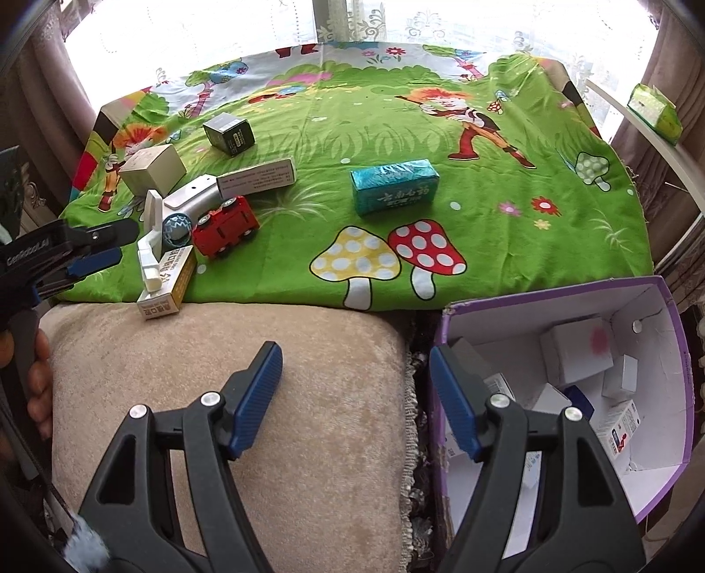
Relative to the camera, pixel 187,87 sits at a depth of 46 centimetres.
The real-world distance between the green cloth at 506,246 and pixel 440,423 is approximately 15 centimetres.
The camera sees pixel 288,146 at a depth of 30 centimetres.
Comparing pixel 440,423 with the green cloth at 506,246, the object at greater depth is the green cloth at 506,246.
